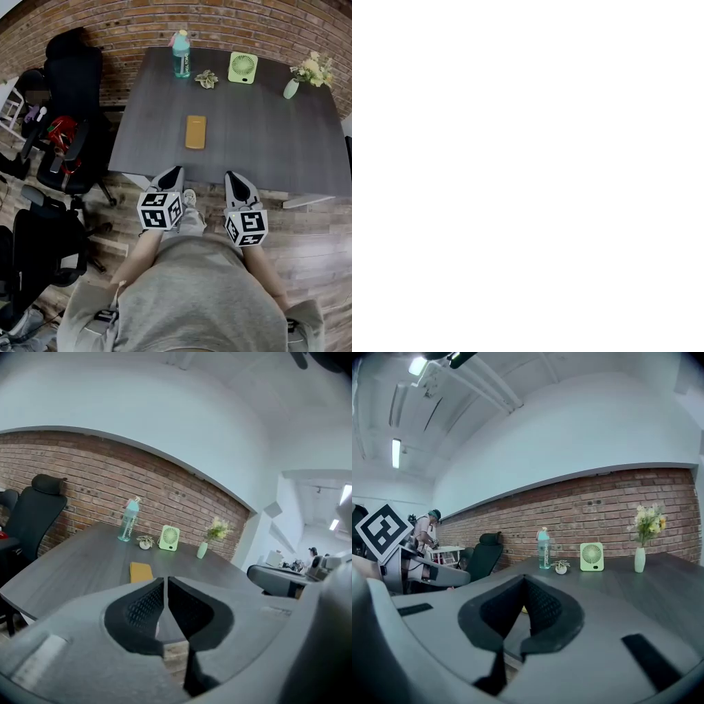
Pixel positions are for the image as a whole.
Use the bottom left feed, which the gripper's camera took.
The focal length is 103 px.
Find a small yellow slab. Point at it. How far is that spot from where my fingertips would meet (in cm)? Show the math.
Where the fingertips would meet: pixel (175, 574), depth: about 11.0 cm
Small yellow slab: pixel (140, 571), depth: about 34.7 cm
Forward = object depth - fingertip depth = 34.7 - 11.0 = 23.7 cm
Right of the fingertips: about -10.5 cm
Down from the fingertips: about 10.7 cm
Distance = sqrt(forward^2 + right^2 + down^2) = sqrt(23.7^2 + (-10.5)^2 + 10.7^2) = 28.0 cm
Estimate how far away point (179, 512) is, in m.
0.964
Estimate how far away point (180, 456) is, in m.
0.721
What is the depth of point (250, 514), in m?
1.240
